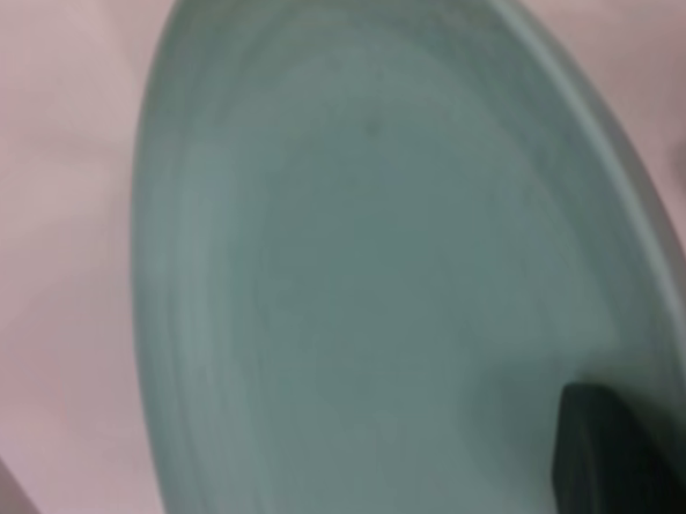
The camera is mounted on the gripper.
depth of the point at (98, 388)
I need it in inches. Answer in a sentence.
I'd estimate 13.7 inches.

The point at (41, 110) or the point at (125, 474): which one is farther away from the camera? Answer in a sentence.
The point at (41, 110) is deeper.

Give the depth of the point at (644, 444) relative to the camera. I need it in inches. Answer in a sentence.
I'd estimate 4.1 inches.

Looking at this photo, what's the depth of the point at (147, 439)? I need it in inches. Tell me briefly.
13.3 inches, roughly.

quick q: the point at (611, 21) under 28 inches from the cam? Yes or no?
Yes

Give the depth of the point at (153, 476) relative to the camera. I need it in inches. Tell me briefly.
About 13.1 inches.

